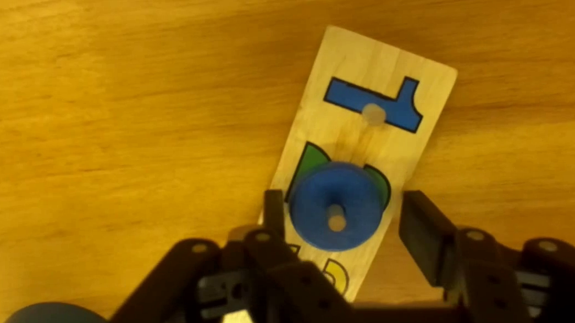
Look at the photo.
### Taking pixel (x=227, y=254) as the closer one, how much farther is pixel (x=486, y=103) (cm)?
It's 5.4 cm deeper.

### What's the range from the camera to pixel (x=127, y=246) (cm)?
Maybe 20.0 cm.

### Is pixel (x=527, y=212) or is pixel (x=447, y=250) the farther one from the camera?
Pixel (x=527, y=212) lies farther out.

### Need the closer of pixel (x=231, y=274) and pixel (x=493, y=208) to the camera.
Should be pixel (x=231, y=274).

